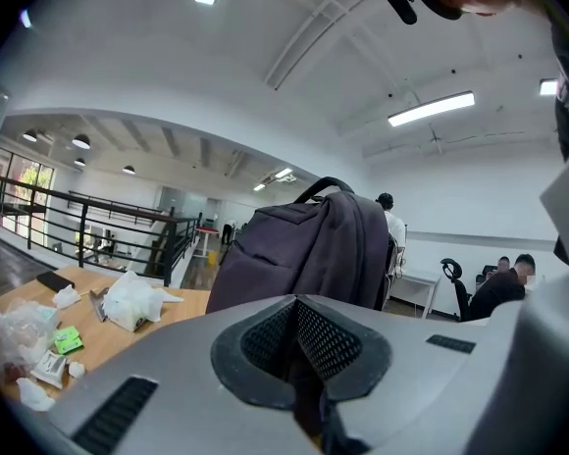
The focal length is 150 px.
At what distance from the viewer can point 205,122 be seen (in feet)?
5.217

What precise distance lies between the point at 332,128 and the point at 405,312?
3.843m

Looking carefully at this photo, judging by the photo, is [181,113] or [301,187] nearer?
[181,113]

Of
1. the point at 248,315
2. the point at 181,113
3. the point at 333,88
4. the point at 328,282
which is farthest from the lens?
the point at 333,88

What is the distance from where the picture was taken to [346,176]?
9.364ft

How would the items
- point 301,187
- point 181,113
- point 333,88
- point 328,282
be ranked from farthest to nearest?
point 301,187 → point 333,88 → point 181,113 → point 328,282

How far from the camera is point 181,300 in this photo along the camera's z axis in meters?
0.477

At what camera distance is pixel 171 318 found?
1.214ft

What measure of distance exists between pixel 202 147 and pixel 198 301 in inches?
193.27

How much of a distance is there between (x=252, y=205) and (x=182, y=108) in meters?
4.096

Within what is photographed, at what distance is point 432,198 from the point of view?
2059 mm

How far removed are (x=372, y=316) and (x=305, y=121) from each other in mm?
2972

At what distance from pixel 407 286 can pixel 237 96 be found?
4.426m

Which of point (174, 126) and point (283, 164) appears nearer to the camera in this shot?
point (174, 126)

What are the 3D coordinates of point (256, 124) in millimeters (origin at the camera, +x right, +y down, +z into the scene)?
(-433, -1529, 1918)

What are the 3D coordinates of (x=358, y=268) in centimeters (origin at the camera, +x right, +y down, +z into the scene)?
(8.0, 4.5, 14.7)

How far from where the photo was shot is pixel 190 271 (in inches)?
99.90

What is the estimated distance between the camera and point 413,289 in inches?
84.66

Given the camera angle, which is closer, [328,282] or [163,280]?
[328,282]

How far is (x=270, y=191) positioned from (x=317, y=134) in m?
3.118

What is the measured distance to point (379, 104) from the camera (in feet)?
5.833

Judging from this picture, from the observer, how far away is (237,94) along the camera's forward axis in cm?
171.3

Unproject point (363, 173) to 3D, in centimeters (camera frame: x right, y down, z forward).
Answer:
(186.7, -129.8, 312.0)
